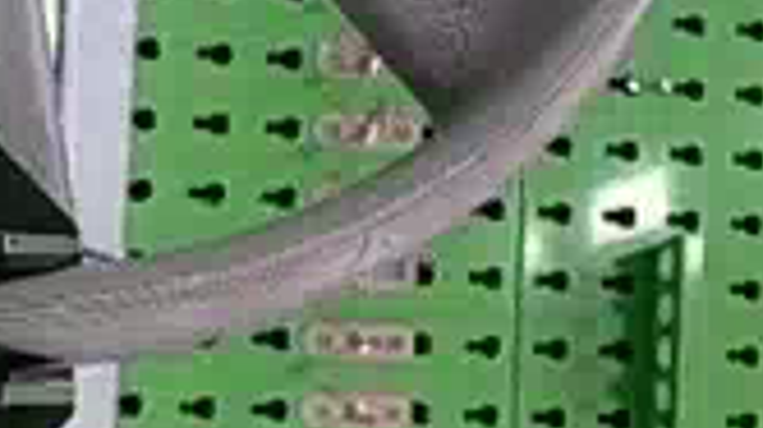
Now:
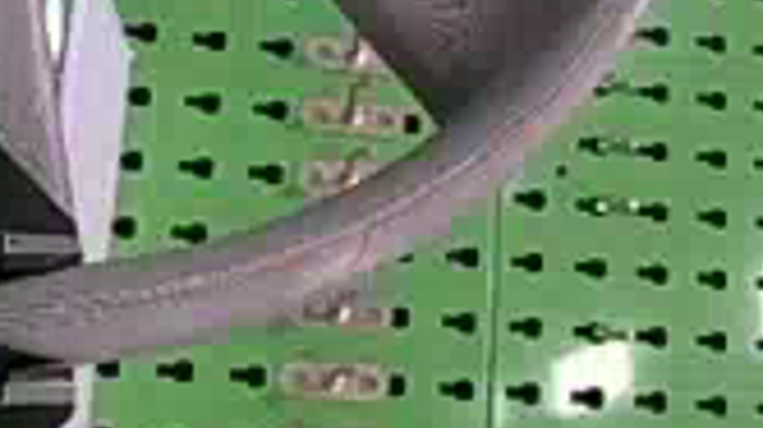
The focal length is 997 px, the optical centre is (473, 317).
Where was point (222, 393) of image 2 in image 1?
[257, 145]
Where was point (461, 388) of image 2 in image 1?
hidden
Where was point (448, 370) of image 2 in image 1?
hidden
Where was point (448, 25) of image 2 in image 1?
moved
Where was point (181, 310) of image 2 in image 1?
moved
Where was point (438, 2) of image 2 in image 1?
moved
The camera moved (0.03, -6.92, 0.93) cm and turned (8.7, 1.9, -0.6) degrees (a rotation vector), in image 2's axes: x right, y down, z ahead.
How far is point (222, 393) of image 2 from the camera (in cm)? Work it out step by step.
Match in image 1: (257, 145)
Lens distortion: small
With the camera's turn undone = (257, 145) rotated by (-8.7, -1.9, 0.6) degrees = (227, 295)
Disparity in y = 295 − 393 = -98 px
Pixels from centre = 295 − 317 = -22 px
Depth = (focal length × move down − pixels from centre × move ahead) ÷ disparity = (997 × (-6.92) − (-22) × 0.93) ÷ (-98) = (-6899.24 − (-20.46)) ÷ (-98) = -6878.78 ÷ (-98) = 70.2 cm
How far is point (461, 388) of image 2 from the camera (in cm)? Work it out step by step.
Match in image 1: hidden, so can't triangulate
Depth ≈ 73.7 cm
